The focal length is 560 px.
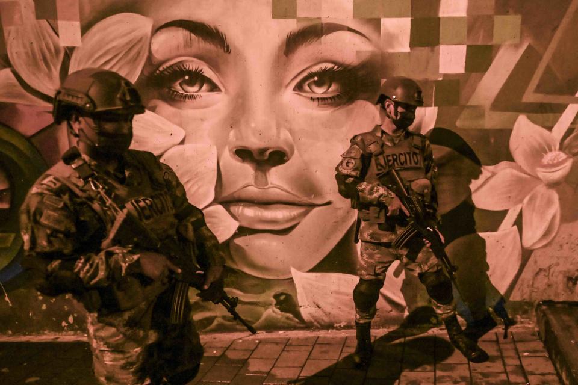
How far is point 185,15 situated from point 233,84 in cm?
69

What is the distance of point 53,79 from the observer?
489 cm

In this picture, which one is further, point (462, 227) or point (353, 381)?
point (462, 227)

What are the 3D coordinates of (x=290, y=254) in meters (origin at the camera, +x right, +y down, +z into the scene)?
(0.01, 0.55, 4.91)

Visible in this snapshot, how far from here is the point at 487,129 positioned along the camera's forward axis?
15.1ft

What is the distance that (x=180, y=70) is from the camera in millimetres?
4801

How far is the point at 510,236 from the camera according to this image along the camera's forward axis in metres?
4.72

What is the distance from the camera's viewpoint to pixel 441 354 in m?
4.34

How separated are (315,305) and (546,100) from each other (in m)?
2.60

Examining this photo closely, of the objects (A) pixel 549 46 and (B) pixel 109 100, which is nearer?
(B) pixel 109 100

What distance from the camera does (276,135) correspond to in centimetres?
480

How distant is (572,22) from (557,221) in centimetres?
162

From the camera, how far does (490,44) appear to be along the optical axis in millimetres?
4539

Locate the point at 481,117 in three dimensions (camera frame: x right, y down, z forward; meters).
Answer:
(1.59, -0.62, 4.60)

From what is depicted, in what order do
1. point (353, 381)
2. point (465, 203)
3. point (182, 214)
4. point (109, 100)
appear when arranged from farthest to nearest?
point (465, 203)
point (353, 381)
point (182, 214)
point (109, 100)

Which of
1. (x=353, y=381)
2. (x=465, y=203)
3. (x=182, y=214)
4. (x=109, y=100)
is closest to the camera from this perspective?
(x=109, y=100)

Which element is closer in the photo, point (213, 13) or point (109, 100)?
point (109, 100)

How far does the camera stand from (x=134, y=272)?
2.48m

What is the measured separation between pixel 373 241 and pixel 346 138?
101cm

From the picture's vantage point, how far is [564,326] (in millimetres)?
4164

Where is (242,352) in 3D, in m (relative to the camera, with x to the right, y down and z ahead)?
(-0.39, 1.34, 4.64)

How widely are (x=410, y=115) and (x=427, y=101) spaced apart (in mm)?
605

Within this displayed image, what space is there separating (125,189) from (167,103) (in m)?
2.38
